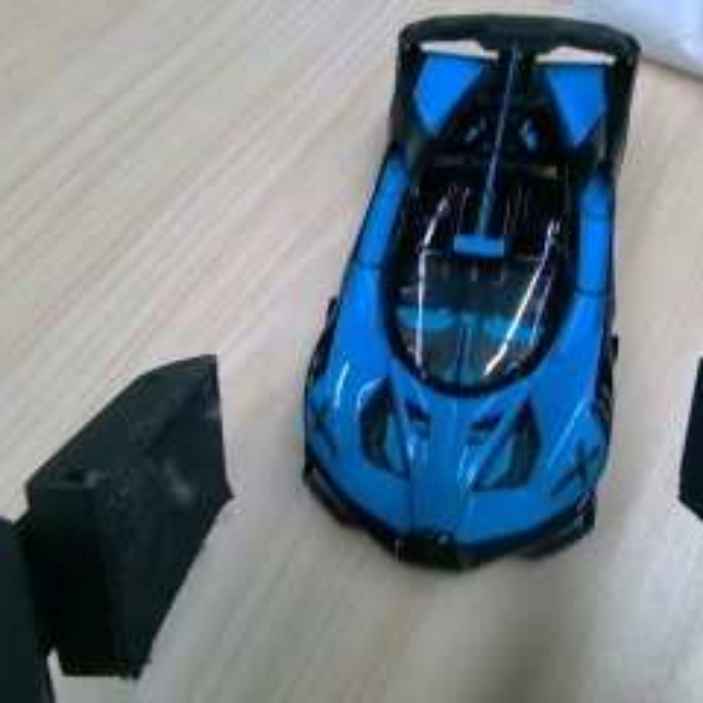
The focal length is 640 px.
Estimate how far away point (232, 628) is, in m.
0.14
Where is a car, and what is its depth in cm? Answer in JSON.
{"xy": [461, 382], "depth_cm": 14.0}
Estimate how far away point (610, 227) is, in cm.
15.8
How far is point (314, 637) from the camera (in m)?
0.14
